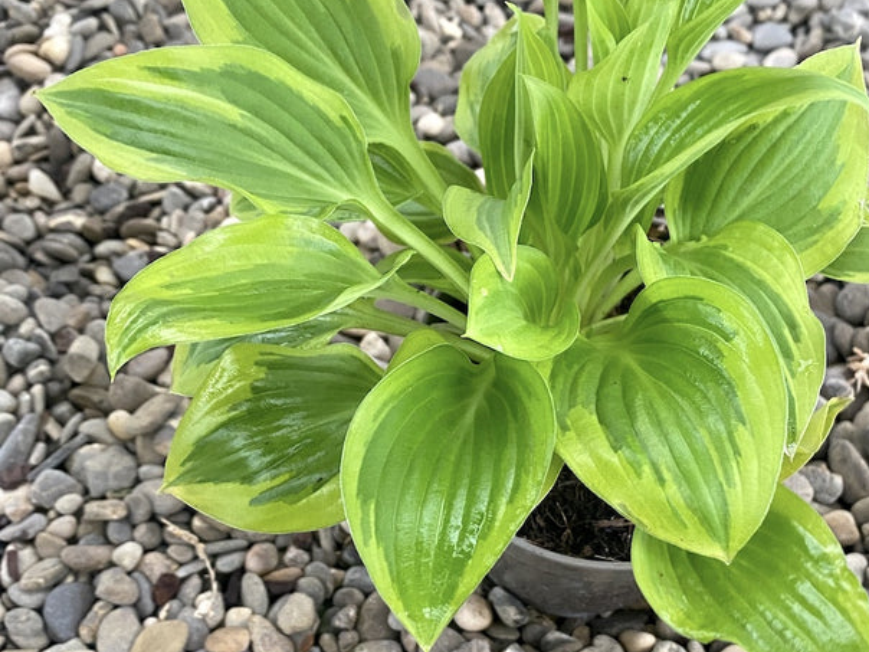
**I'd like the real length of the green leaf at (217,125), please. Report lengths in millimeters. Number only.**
131

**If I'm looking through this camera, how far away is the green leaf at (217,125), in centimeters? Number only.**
65.4

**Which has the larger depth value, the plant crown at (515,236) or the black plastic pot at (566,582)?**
black plastic pot

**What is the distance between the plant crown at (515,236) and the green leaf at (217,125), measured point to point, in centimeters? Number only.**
12.6

